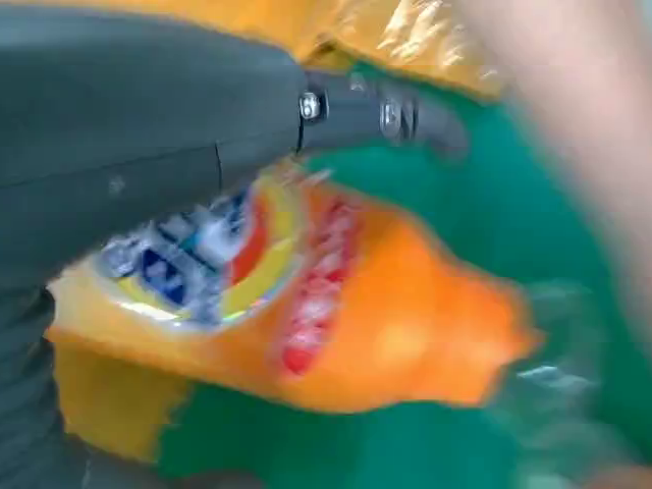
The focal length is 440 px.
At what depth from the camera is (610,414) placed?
0.192 m

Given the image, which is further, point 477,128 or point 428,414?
point 477,128

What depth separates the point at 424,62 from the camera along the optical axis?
307mm

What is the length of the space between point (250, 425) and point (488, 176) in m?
0.195

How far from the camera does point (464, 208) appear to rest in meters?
0.250

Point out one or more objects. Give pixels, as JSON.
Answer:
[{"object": "bottle", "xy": [341, 317]}]

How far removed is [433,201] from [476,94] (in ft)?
0.343

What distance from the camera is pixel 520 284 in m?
0.225

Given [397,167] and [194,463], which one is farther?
[397,167]

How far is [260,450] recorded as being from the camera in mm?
174

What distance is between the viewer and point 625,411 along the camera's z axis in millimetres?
193

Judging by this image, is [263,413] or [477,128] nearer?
[263,413]

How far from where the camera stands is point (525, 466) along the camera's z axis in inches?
6.99

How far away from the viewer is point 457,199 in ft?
0.830

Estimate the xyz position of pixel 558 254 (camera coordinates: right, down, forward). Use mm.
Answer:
(132, 5, 239)

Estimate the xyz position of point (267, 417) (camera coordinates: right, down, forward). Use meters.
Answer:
(-0.024, 0.071, 0.181)

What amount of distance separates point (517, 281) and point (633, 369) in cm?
6.9

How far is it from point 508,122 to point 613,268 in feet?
0.390
